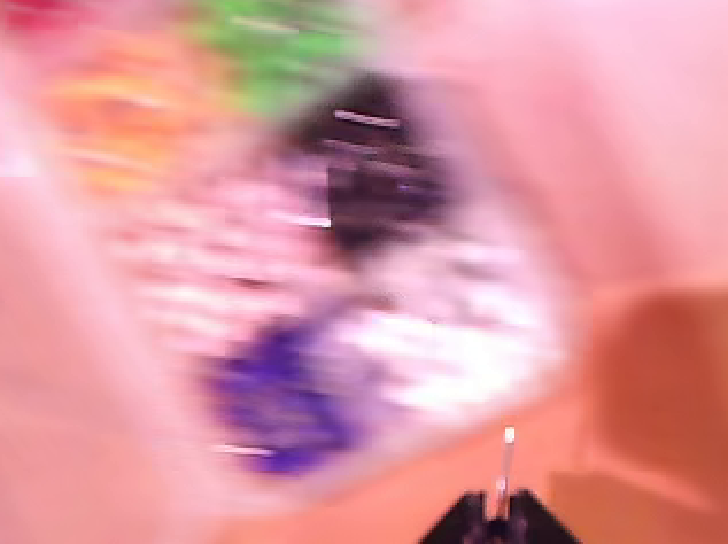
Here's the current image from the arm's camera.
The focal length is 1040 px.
- pixel (x=572, y=175) depth value (cm): 15.1
- farther of pixel (x=380, y=366) and pixel (x=31, y=501): pixel (x=31, y=501)
- pixel (x=501, y=122) distance to camera (cm): 15.3
- camera range to pixel (x=713, y=299) (cm): 14.6
- pixel (x=713, y=299) → pixel (x=380, y=366) length (cm): 5.1
- pixel (x=210, y=324) depth from viewpoint (cm): 17.0
- 3D distance between pixel (x=572, y=175) and pixel (x=501, y=122) (cm): 1.3
- viewer distance to pixel (x=586, y=329) (cm): 15.4
